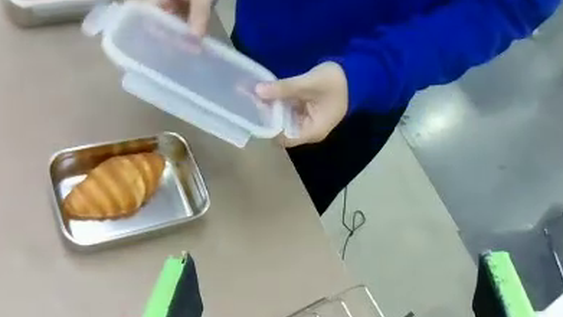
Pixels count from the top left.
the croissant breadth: 74 mm
